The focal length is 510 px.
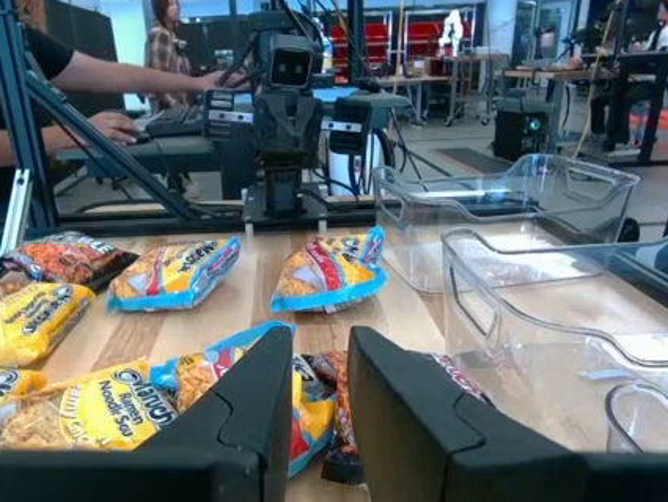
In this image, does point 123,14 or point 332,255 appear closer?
point 332,255

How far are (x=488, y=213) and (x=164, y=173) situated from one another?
0.852 meters

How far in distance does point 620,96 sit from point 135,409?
5068 millimetres

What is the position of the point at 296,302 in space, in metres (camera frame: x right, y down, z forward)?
(-0.039, 0.052, 0.507)

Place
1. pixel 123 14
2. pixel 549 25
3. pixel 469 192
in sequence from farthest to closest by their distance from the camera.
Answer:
pixel 549 25
pixel 123 14
pixel 469 192

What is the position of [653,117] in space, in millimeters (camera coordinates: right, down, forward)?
(2555, -1078, 4456)

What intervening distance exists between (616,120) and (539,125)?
2.059 feet

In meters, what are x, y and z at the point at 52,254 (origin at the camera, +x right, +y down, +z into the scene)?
(-0.335, 0.003, 0.572)

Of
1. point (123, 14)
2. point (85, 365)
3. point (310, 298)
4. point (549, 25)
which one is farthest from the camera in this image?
point (549, 25)

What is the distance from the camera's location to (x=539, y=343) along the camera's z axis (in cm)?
31.8

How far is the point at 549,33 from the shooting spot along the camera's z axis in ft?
16.221

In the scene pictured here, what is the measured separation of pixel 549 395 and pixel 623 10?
200.40 inches

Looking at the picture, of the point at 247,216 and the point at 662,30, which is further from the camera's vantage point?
the point at 662,30

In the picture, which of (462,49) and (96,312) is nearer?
(96,312)

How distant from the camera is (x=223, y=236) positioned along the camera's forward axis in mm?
782

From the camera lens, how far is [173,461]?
34 millimetres

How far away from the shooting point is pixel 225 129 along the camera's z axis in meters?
0.608

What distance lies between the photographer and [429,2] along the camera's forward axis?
4.849m

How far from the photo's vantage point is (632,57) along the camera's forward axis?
4.389 meters

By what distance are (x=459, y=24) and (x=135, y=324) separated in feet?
16.790

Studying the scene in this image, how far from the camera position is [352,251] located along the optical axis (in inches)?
21.97

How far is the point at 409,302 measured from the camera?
54.2 cm

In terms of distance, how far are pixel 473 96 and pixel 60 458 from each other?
550.1 centimetres
